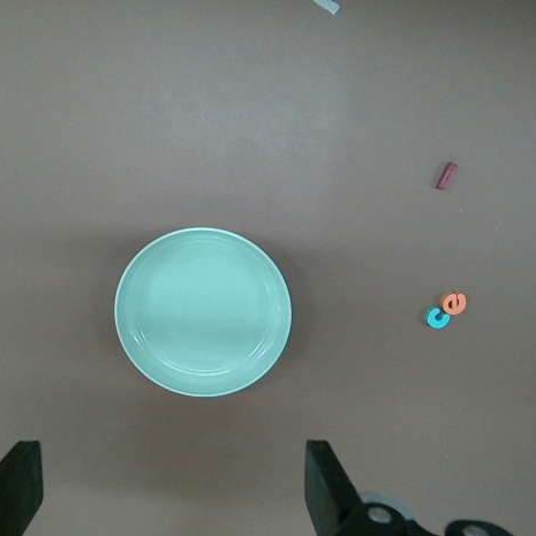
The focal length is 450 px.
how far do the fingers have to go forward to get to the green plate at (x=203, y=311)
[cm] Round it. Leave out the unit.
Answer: 36
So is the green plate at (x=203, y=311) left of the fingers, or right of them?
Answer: right
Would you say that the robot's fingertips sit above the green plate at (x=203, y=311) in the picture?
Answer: no
